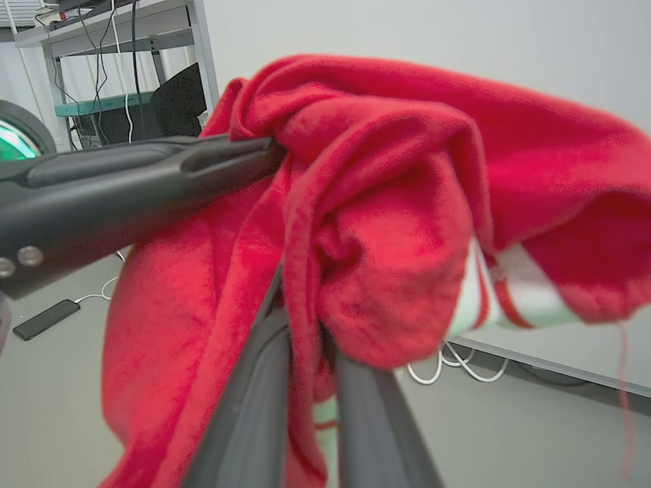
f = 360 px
How far apart are the phone at pixel <47, 319> and pixel <239, 279> in real space, point to point in mm? Roughly is fine. Tell me briefly.
It's about 1233 mm.
What depth does the camera see the phone at pixel <47, 319> at in mm? Roughly is fine. Tell me briefly.
1010 mm.
How far is pixel <461, 446> from me, looking through this camera in mm? Roughly is fine. Tell me briefly.
It's about 605 mm away.
